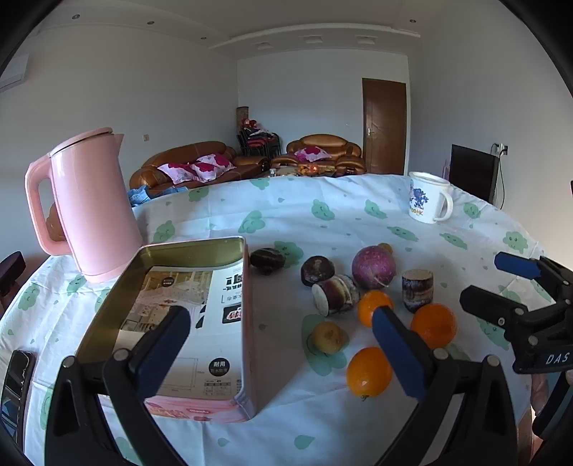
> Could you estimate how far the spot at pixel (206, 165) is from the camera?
2.592 metres
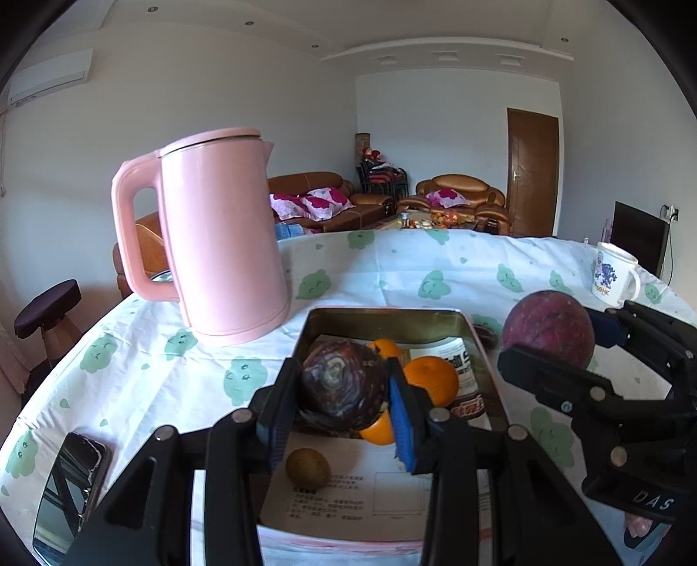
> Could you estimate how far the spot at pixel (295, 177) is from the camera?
2.909 metres
